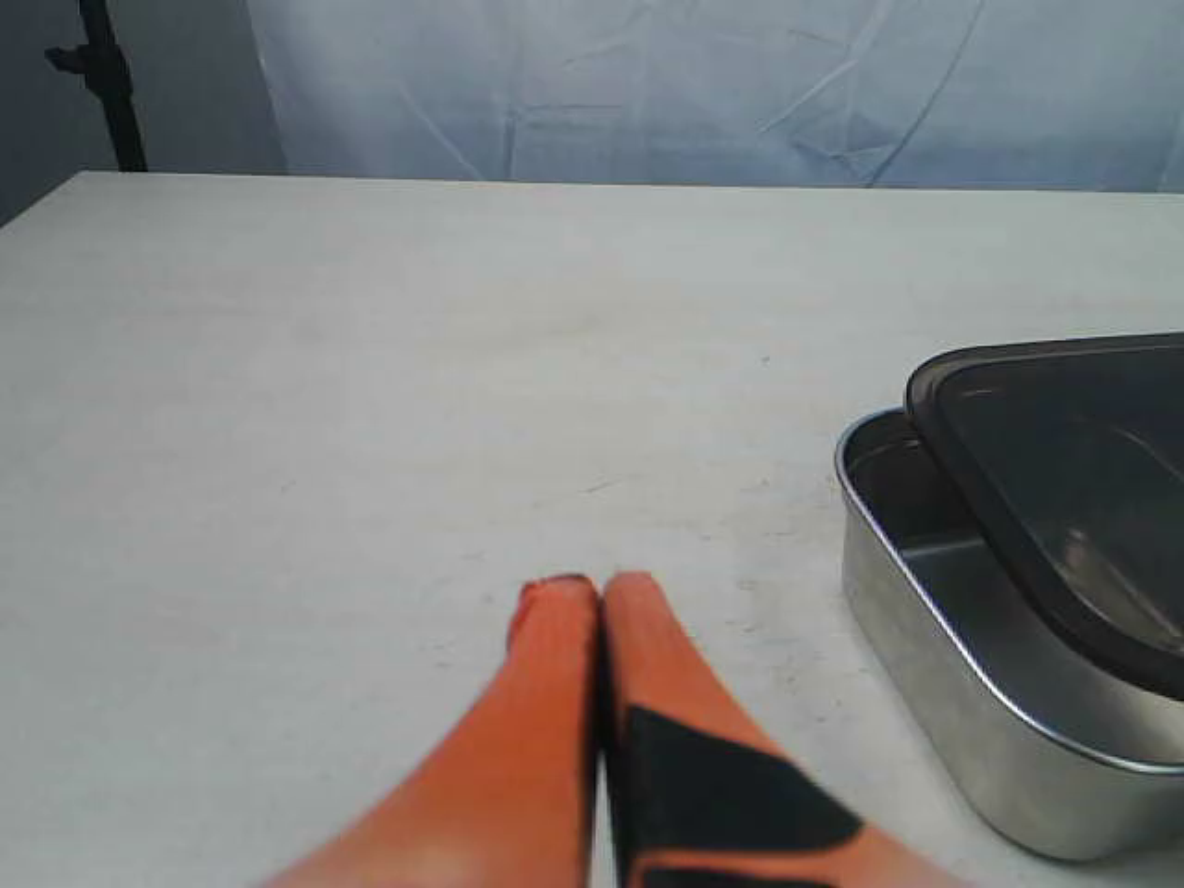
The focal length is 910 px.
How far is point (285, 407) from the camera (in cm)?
43.9
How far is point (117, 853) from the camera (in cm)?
26.5
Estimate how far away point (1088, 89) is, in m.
0.65
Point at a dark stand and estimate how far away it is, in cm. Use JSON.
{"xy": [106, 82], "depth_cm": 66.9}
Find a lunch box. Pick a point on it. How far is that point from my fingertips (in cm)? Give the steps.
Where the fingertips would meet: at (602, 645), depth: about 12.0 cm
Lunch box: at (962, 648), depth: about 25.0 cm
Ahead = object depth - fingertip depth = 25.0 - 12.0 = 13.0 cm
Right of the fingertips: about 10.0 cm
Down from the fingertips: about 3.5 cm
Distance = sqrt(ahead^2 + right^2 + down^2) = sqrt(13.0^2 + 10.0^2 + 3.5^2) = 16.8 cm
